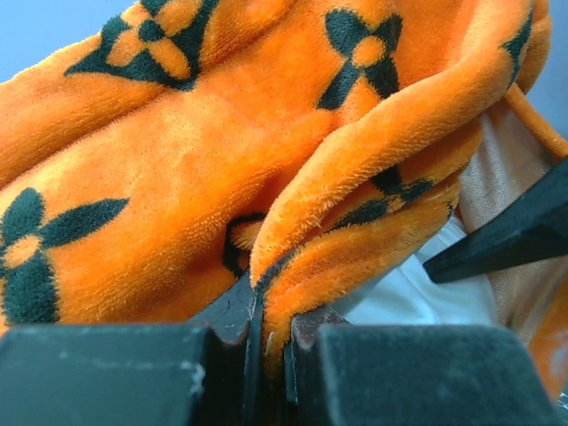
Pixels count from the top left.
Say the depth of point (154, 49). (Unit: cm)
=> 14 cm
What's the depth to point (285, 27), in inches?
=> 6 in
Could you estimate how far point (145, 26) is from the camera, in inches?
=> 6 in
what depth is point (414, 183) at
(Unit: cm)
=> 13 cm
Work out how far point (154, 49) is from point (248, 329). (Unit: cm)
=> 13 cm
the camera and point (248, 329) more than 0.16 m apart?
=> Nope
